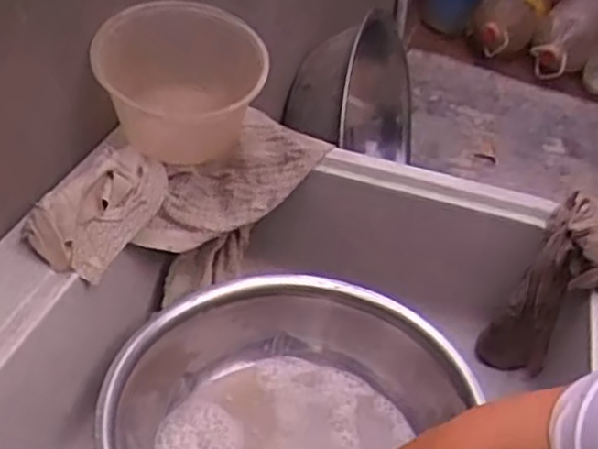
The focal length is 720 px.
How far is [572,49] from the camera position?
259.1 cm

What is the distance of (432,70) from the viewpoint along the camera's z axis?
89.11 inches

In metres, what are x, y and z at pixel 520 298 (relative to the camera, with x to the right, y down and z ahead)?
(0.237, 0.079, 0.757)

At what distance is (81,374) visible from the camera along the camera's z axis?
670mm

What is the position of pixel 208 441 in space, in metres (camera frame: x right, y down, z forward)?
(-0.091, 0.216, 0.714)

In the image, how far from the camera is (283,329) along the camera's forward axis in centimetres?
80.2

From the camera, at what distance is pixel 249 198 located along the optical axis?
770 mm

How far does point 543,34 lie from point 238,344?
2.205m

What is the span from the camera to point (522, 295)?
75.5 centimetres

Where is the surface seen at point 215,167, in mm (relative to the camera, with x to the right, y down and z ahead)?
(-88, -61, 763)

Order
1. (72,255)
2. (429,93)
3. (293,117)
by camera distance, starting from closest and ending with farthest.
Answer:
(72,255)
(293,117)
(429,93)

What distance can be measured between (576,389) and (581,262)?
0.394m

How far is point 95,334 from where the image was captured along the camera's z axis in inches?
26.88

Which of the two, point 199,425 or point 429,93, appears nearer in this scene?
point 199,425

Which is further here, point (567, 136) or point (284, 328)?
point (567, 136)

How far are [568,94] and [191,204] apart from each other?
2.170 metres

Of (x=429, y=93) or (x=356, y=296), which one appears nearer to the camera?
(x=356, y=296)

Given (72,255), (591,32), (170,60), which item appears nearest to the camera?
(72,255)

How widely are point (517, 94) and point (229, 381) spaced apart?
1939mm

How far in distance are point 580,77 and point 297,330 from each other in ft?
7.554

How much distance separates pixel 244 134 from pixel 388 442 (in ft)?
1.163

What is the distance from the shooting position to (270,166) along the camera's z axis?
77.4cm

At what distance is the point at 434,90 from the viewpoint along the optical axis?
2.268 m
